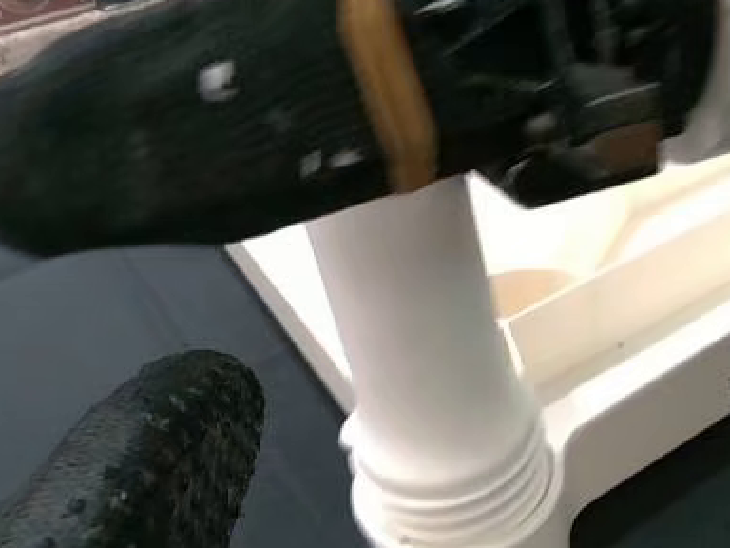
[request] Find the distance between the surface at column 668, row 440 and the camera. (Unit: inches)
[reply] 9.2 in
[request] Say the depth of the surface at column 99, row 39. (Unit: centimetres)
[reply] 9.6 cm
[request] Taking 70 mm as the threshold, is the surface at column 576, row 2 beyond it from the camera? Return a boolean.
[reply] true
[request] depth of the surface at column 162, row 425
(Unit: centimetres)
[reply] 7.6 cm
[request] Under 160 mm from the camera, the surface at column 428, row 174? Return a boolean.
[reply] true
